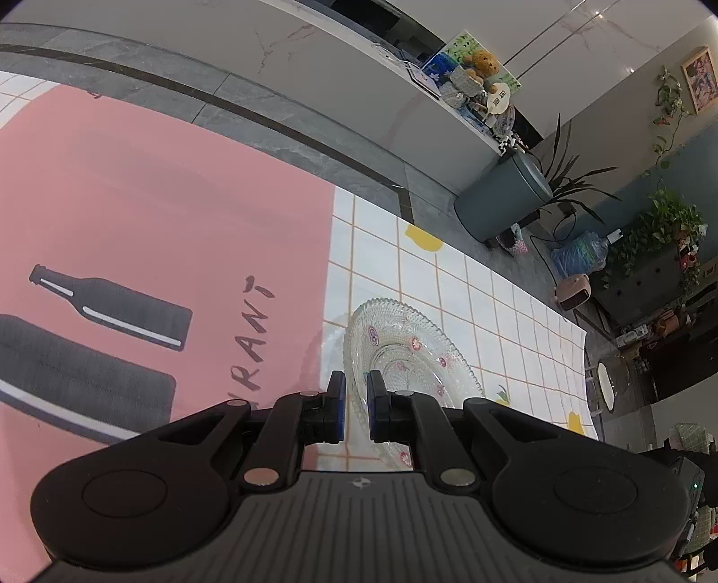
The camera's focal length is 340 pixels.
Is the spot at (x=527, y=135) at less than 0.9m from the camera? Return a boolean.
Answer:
False
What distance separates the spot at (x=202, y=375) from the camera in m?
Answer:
0.156m
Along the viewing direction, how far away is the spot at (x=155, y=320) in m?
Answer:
0.151m
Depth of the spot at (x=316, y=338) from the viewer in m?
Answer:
0.209m
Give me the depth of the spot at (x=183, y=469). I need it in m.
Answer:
0.057m
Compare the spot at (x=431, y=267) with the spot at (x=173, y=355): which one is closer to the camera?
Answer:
The spot at (x=173, y=355)
